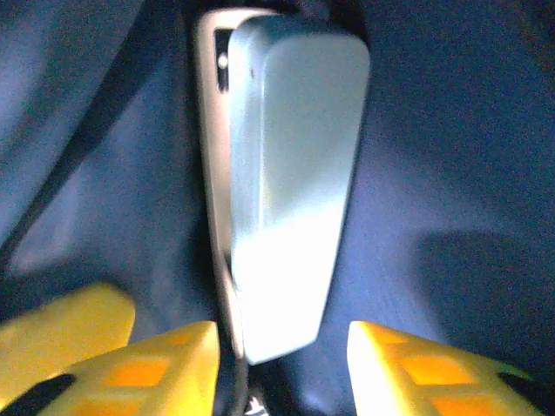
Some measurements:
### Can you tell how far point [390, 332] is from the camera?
8.0 centimetres.

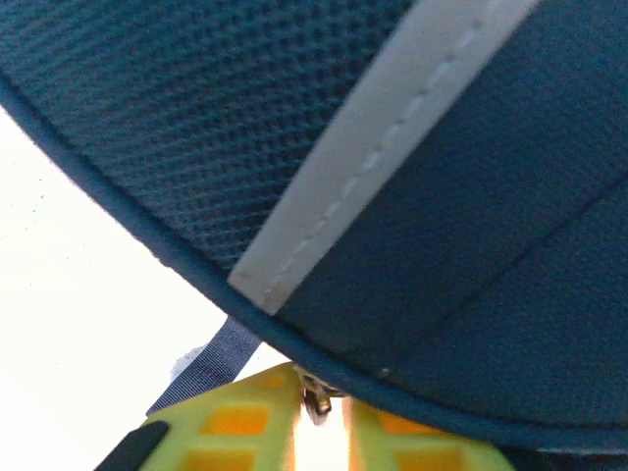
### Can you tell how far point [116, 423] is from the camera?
24.4 centimetres.

